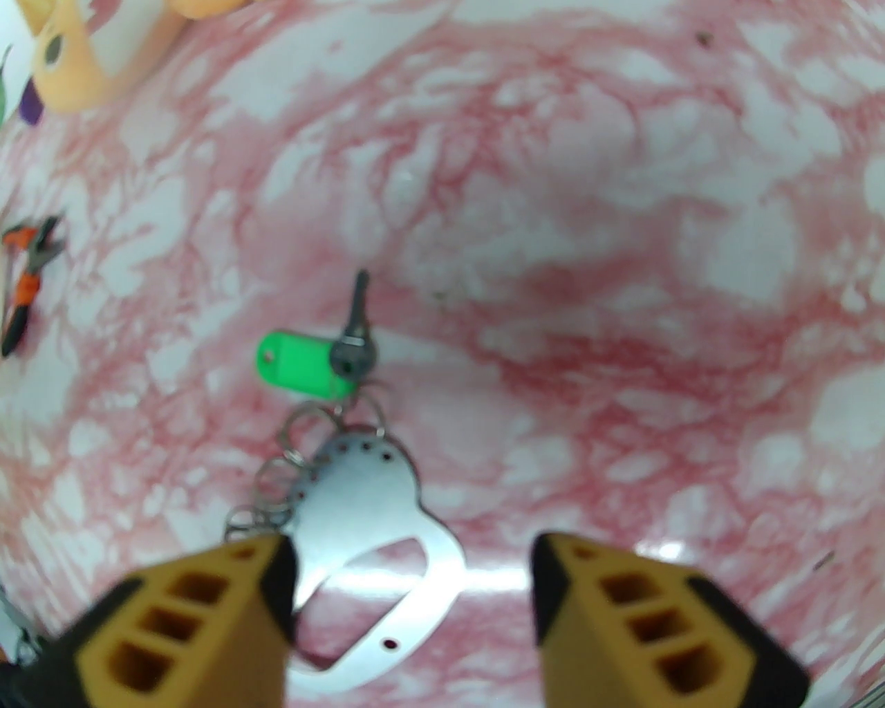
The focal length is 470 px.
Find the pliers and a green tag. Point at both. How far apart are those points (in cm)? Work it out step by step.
Pliers: pixel (32, 237), depth ≈ 26.1 cm
Green tag: pixel (290, 359), depth ≈ 18.3 cm
Difference in the image plane ≈ 27.4 cm
Depth difference = 26.1 − 18.3 = 7.8 cm
Straight-line distance = √(difference in the image plane² + depth difference²) = √(27.4² + 7.8²) = 28.5 cm
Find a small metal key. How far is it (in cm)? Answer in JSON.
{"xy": [355, 352], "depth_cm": 17.4}
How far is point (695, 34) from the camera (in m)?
0.134
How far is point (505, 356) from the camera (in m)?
0.159
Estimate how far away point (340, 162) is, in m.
0.182
